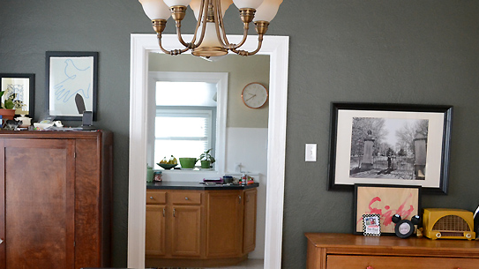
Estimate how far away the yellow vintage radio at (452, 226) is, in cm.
334.6
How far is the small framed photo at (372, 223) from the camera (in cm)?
346.1
